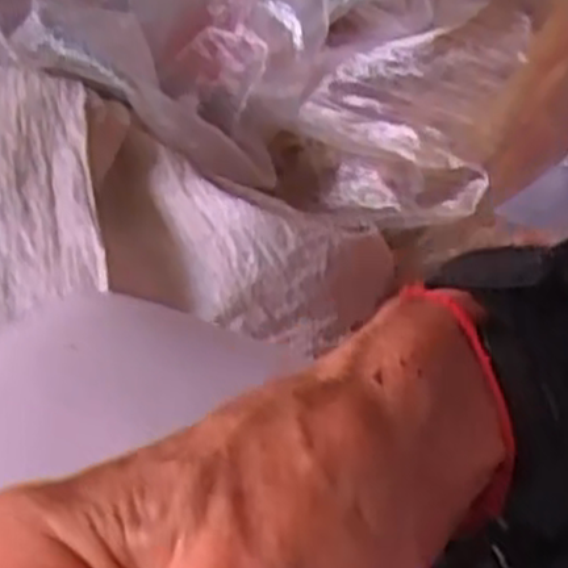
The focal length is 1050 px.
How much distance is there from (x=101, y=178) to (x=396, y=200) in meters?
0.17

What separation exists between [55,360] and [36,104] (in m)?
0.22

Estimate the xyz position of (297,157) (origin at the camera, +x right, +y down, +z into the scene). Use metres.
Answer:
(0.008, -0.074, 0.608)

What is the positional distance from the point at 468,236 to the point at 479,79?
0.09 m

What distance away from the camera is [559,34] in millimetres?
612

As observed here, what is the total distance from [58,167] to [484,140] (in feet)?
0.76

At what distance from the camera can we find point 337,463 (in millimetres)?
175

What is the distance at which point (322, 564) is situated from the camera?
164 mm

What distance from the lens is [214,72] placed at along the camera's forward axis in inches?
22.81

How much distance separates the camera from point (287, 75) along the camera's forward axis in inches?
22.53

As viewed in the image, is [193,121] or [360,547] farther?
[193,121]

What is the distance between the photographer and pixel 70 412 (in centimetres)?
29.9

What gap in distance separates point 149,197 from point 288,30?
0.14 meters

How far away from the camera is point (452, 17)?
0.57 metres

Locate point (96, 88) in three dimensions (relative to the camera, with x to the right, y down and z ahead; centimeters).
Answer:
(-9.4, -9.8, 52.2)

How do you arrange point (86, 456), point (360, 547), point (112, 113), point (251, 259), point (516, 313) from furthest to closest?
point (112, 113), point (251, 259), point (86, 456), point (516, 313), point (360, 547)

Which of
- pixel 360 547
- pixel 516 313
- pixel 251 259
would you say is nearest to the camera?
pixel 360 547

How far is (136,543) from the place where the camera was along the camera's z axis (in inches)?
6.48

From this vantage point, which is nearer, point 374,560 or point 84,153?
point 374,560

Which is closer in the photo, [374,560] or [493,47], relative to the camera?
[374,560]

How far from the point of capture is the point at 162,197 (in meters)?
0.49

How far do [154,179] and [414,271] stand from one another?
0.15 metres

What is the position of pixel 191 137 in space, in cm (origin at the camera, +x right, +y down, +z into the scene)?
(-4.6, -7.4, 52.5)
